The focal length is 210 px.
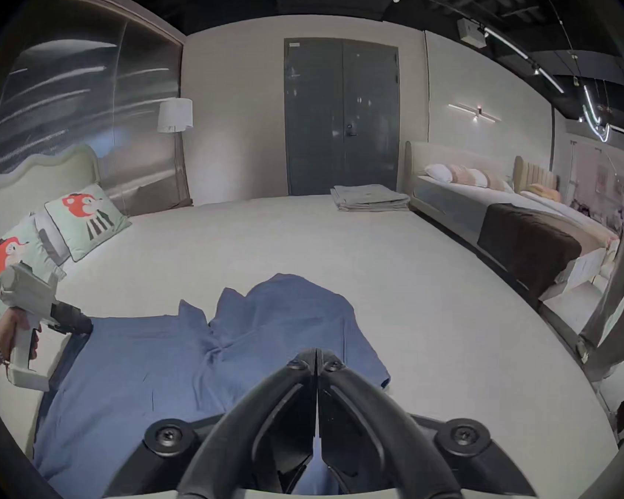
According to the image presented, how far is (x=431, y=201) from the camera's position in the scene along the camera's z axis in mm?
1977

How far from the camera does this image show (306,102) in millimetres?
2136

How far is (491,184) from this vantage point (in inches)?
77.23

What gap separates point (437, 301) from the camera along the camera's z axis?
1.034 feet

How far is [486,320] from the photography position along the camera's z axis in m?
0.26

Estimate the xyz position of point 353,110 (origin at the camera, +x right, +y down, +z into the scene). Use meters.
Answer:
(0.490, -1.709, 2.192)

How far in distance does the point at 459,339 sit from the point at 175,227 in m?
0.96

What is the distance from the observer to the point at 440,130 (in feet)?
7.33

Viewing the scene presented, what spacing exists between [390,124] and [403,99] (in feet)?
1.37

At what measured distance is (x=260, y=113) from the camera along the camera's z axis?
2.16 meters

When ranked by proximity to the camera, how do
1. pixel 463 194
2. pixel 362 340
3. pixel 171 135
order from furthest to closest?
1. pixel 171 135
2. pixel 463 194
3. pixel 362 340

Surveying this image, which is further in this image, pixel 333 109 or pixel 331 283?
pixel 333 109

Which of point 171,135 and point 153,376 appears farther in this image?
point 171,135

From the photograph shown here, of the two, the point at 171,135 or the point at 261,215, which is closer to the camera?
the point at 261,215

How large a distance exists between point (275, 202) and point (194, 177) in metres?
2.11

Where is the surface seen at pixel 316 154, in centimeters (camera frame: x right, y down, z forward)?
(4.1, -117.0, 243.3)

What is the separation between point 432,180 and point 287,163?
1.73m

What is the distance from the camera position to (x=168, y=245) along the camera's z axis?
58.1 cm

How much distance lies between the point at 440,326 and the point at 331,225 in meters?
0.46

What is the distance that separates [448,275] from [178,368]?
506 millimetres

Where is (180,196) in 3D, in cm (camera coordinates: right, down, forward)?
(-162.0, -66.4, 223.0)

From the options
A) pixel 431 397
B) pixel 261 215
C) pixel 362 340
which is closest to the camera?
pixel 431 397

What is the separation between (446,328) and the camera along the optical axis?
0.26 meters
